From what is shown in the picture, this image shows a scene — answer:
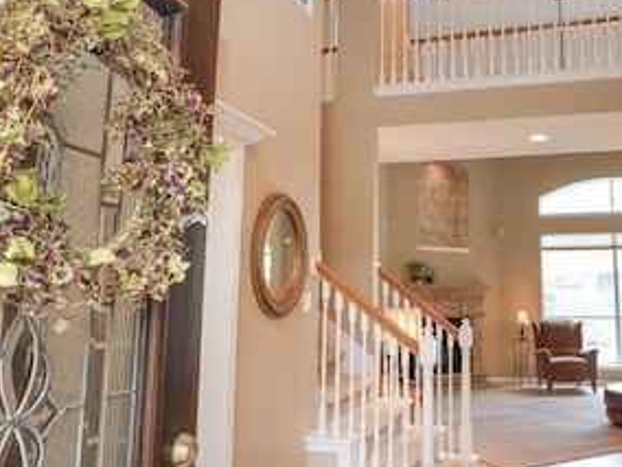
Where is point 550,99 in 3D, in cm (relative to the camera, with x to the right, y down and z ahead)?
(206, -115, 500)

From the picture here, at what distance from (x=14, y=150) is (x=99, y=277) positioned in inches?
10.3

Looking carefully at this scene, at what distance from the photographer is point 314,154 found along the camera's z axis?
3.81 m

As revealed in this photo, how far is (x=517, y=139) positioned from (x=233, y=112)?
3.68m

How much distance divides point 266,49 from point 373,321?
167cm

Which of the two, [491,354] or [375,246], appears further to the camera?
[491,354]

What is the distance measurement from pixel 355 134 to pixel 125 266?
179 inches

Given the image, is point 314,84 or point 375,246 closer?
point 314,84

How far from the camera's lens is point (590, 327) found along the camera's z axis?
9.75m

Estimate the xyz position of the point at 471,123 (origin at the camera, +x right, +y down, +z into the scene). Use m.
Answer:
(1.45, -0.98, 5.30)

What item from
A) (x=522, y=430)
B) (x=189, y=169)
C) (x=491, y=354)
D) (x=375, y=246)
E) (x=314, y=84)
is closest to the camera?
(x=189, y=169)

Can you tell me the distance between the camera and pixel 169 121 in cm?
121

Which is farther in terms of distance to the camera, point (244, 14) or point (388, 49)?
point (388, 49)

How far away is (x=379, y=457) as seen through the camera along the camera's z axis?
376 centimetres

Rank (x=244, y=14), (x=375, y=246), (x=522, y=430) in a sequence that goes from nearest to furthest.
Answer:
1. (x=244, y=14)
2. (x=375, y=246)
3. (x=522, y=430)

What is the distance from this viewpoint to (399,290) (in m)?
4.74

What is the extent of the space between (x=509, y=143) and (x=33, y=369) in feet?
17.4

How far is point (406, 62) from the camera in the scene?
5498 millimetres

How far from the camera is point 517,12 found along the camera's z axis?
709 centimetres

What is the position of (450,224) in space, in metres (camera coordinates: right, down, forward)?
(2.38, -0.16, 10.17)

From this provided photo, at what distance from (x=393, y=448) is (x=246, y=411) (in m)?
1.21

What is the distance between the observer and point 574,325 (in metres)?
9.10

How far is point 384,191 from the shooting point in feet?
31.4
